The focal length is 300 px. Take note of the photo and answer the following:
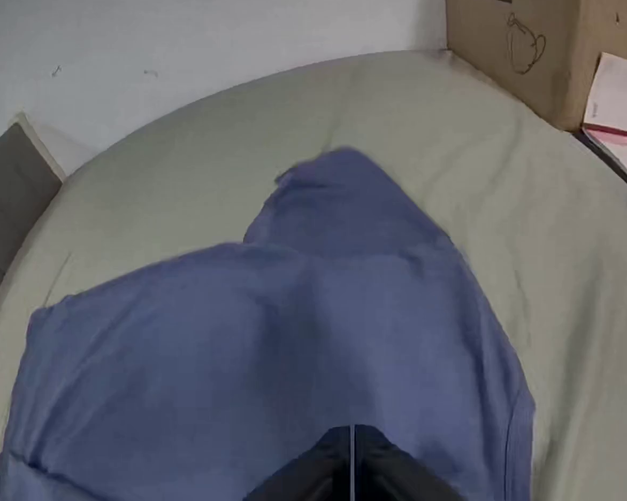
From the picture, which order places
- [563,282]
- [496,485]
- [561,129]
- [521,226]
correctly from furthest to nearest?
[561,129]
[521,226]
[563,282]
[496,485]

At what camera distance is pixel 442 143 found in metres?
0.380

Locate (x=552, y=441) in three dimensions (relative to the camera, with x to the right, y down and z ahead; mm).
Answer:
(162, 124, 132)

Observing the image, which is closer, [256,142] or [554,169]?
[554,169]

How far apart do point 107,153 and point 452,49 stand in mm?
1159

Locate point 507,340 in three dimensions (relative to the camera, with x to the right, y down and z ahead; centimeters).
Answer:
(14.6, 6.4, 19.0)

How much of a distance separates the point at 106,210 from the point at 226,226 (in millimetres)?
375

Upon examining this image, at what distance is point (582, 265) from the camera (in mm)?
212

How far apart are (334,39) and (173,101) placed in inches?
21.68

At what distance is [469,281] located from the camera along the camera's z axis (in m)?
0.230

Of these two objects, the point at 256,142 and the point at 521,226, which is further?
the point at 256,142

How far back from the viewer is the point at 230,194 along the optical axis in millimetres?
413

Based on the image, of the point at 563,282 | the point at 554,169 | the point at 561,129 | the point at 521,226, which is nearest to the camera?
the point at 563,282

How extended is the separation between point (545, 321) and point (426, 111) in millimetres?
393

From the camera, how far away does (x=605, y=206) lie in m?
0.250

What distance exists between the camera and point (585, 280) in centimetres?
20.2

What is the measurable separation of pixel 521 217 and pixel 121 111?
1206mm

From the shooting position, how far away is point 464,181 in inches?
12.54

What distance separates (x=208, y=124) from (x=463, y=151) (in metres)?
0.559

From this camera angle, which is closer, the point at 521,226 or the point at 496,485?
the point at 496,485

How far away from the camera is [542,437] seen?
0.451 feet

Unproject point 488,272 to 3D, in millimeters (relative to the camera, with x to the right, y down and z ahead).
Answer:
(151, 14, 235)

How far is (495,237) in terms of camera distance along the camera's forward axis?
0.258 metres
